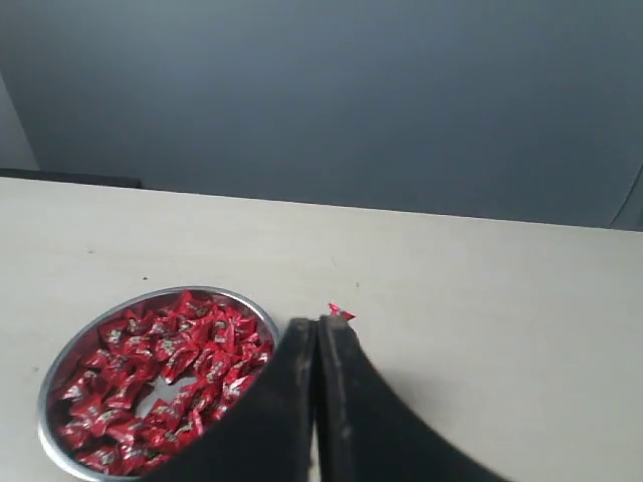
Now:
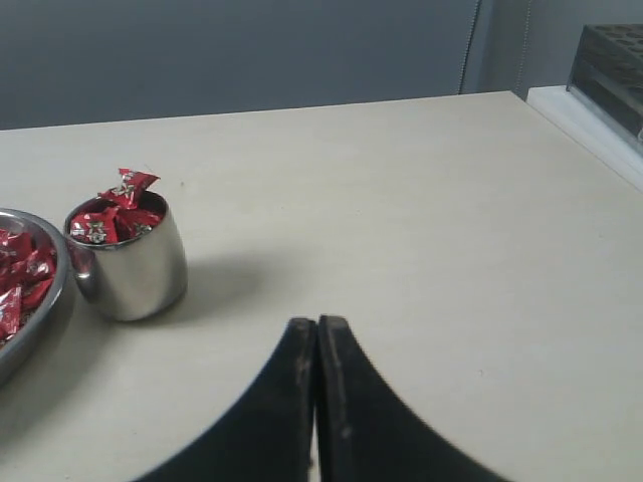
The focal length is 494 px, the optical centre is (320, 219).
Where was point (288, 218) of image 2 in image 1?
[443, 345]
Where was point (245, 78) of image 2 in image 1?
[416, 153]
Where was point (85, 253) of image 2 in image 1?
hidden
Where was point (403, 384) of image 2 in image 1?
out of view
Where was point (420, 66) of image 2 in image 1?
[592, 164]
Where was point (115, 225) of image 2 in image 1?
hidden
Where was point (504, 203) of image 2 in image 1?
out of view
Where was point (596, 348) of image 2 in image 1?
out of view
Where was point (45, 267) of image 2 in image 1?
[265, 358]
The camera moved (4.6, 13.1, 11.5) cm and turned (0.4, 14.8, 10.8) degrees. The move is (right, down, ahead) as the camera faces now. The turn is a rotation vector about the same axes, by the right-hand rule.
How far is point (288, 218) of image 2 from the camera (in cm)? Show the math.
In image 1: (443, 345)
Lens distortion: small
Without the rotation = (443, 345) rotated by (-0.4, -14.8, -10.8) degrees = (335, 332)
Disparity in y = 332 − 218 = 114 px
Pixels from centre = 332 − 219 = 113 px
Depth = (focal length × move down − pixels from centre × move ahead) ÷ disparity = (494 × 13.1 − 113 × 11.5) ÷ 114 = (6471.4 − 1299.5) ÷ 114 = 5171.9 ÷ 114 = 45.4 cm
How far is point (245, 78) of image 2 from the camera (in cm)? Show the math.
In image 1: (416, 153)
Lens distortion: small
Without the rotation = (416, 153) rotated by (-0.4, -14.8, -10.8) degrees = (274, 153)
Disparity in y = 153 − 78 = 75 px
Pixels from centre = 153 − 219 = -66 px
Depth = (focal length × move down − pixels from centre × move ahead) ÷ disparity = (494 × 13.1 − (-66) × 11.5) ÷ 75 = (6471.4 − (-759)) ÷ 75 = 7230.4 ÷ 75 = 96.4 cm
